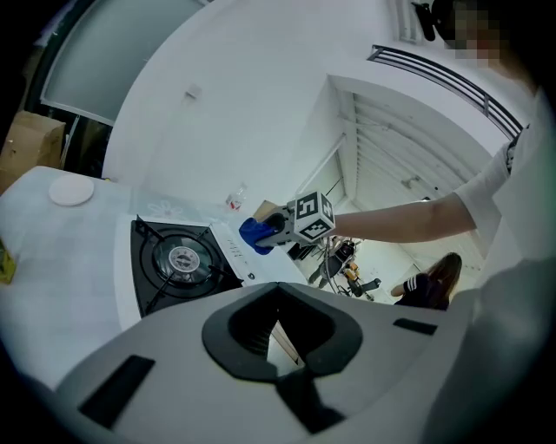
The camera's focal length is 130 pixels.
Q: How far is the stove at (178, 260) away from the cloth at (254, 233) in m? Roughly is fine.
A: 0.2
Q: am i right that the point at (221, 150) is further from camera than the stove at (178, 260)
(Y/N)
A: Y
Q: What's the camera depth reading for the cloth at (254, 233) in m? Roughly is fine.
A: 0.3
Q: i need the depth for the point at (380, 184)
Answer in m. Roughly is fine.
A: 2.7
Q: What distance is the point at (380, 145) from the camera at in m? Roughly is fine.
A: 1.7
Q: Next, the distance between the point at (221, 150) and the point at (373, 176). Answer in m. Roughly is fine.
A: 3.4
